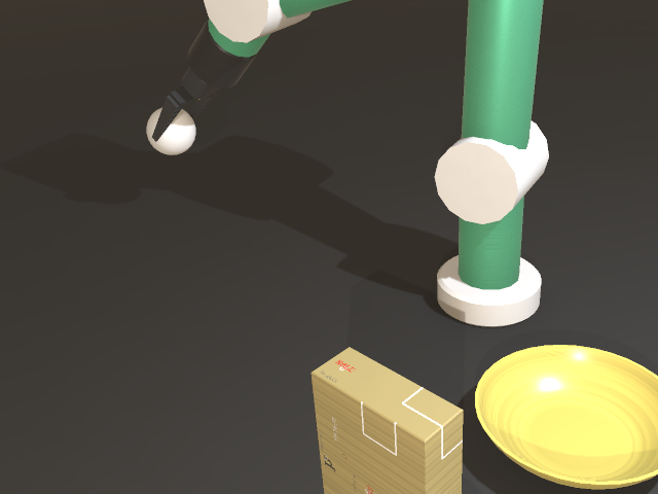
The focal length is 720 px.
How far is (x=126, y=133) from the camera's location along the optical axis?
144.6 cm

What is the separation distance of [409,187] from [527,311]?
38.1cm

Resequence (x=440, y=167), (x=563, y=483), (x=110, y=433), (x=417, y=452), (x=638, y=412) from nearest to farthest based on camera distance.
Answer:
1. (x=417, y=452)
2. (x=563, y=483)
3. (x=638, y=412)
4. (x=110, y=433)
5. (x=440, y=167)

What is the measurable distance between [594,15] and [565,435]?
169.8 cm

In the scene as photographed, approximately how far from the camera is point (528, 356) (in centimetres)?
68.9

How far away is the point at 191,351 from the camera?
792 mm

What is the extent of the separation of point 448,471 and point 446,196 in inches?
14.21

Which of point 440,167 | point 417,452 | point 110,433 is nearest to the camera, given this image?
point 417,452

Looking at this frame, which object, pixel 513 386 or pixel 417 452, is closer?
pixel 417 452

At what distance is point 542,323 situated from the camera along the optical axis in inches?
31.07

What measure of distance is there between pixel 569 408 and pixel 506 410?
0.06 meters

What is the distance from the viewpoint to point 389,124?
1380 millimetres

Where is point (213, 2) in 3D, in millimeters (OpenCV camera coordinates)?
(-125, -264, 780)

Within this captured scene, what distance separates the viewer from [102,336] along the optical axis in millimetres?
831

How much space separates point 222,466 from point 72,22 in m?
2.27

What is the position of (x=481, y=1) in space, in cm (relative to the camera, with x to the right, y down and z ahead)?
(13.8, -22.1, 65.2)

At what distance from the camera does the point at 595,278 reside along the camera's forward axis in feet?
2.82

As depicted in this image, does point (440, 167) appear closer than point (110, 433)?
No

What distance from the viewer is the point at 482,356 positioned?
0.75 m

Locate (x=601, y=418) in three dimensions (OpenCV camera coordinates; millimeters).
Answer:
(246, 154, 651)

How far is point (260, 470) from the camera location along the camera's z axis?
632mm

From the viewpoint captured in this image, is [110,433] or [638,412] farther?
[110,433]

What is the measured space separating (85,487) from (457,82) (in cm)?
120.8
